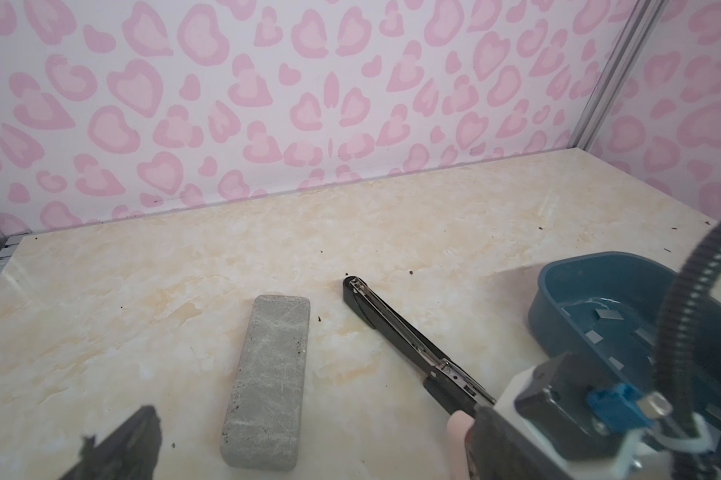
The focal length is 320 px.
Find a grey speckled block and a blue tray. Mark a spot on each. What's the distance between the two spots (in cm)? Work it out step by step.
Grey speckled block: at (265, 405), depth ≈ 29.0 cm
Blue tray: at (621, 283), depth ≈ 39.0 cm
Offset across the image ≈ 42.5 cm
Depth offset = 39.0 − 29.0 = 10.0 cm
Total distance = √(offset across the image² + depth offset²) = √(42.5² + 10.0²) = 43.7 cm
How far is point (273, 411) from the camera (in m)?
0.286
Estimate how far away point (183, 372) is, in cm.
35.1
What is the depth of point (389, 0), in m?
0.502
